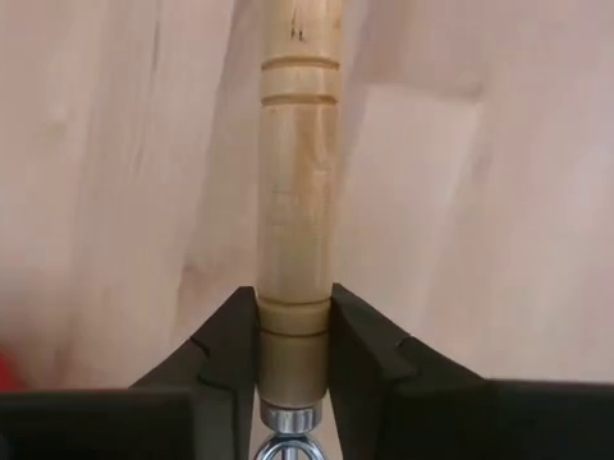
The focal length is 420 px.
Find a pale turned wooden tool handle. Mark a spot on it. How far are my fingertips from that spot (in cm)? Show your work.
Where the fingertips would meet: at (287, 302), depth ≈ 10.9 cm
Pale turned wooden tool handle: at (303, 21), depth ≈ 8.6 cm
Ahead = object depth − fingertip depth = 8.6 − 10.9 = -2.3 cm
Right of the fingertips ≈ 0.1 cm
Down from the fingertips ≈ -6.3 cm
Straight-line distance = √(ahead² + right² + down²) = √((-2.3)² + 0.1² + (-6.3)²) = 6.7 cm
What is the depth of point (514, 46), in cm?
14.0
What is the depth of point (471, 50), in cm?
14.1
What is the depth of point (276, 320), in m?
0.093
